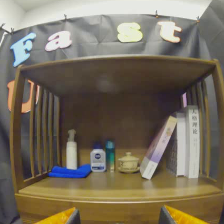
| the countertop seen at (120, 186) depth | 16.4 inches |
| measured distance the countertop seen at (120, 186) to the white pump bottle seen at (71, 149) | 11.7 inches |
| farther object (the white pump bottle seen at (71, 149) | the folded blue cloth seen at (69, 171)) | the white pump bottle |
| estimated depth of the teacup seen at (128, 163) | 23.0 inches |
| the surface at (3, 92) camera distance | 42.7 inches |
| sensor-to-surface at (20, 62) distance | 46.2 inches |
